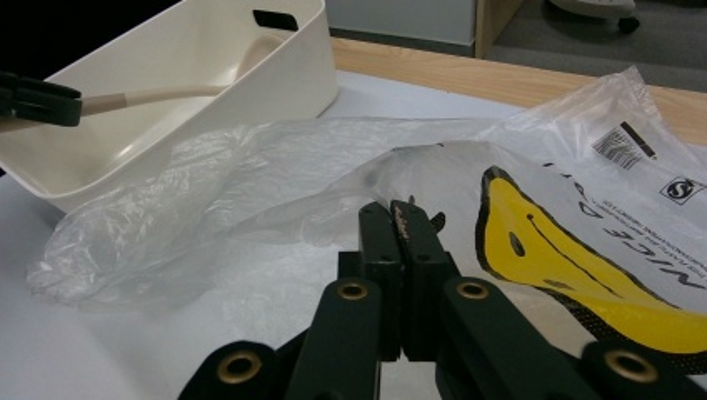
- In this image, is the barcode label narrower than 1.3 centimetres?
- No
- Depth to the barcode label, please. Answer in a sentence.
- The estimated depth of the barcode label from the camera is 26 centimetres.
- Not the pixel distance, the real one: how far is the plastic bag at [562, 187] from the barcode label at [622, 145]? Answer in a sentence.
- Between the plastic bag at [562, 187] and the barcode label at [622, 145], the distance is 6 centimetres.
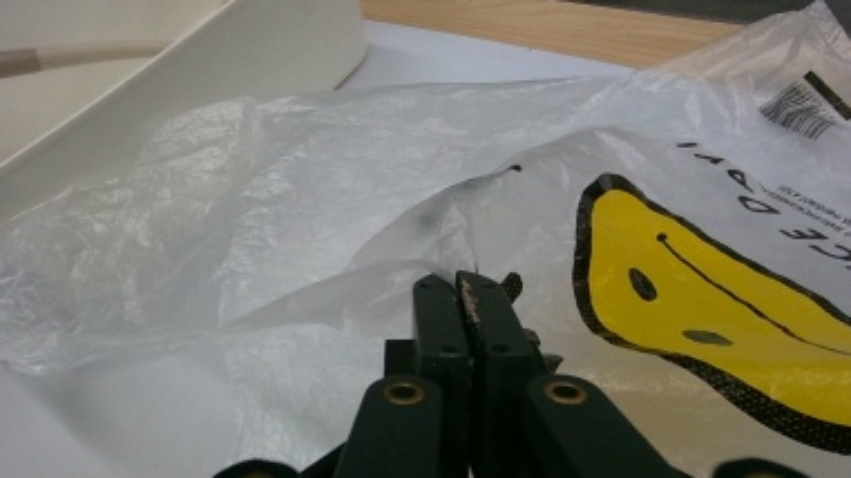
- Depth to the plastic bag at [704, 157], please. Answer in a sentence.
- The estimated depth of the plastic bag at [704, 157] from the camera is 24 centimetres.
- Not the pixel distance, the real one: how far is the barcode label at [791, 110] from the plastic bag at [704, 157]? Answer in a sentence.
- Between the barcode label at [791, 110] and the plastic bag at [704, 157], the distance is 5 centimetres.
